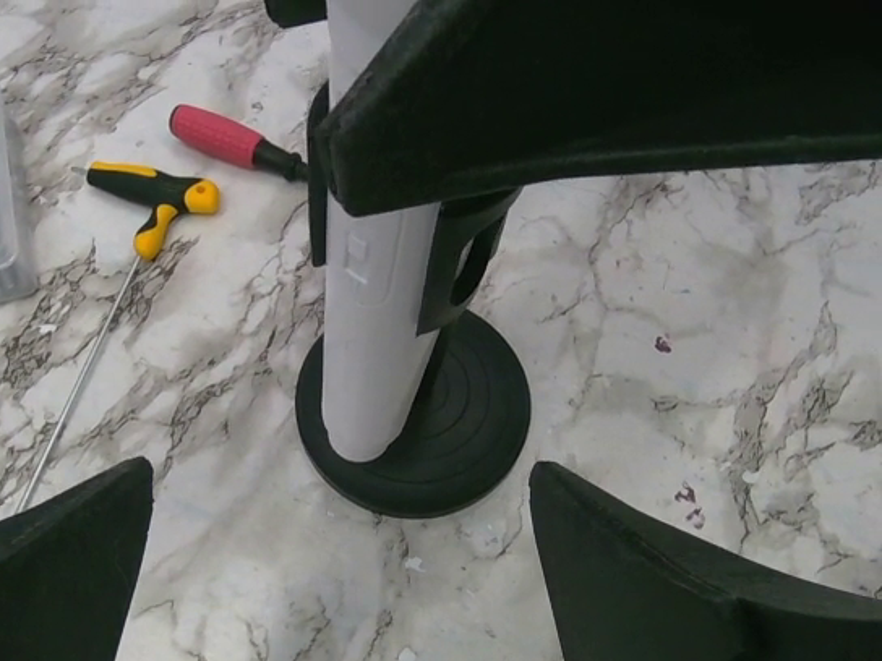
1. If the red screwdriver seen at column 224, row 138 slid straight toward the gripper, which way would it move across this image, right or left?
right
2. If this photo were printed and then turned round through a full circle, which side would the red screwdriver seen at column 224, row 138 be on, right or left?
left
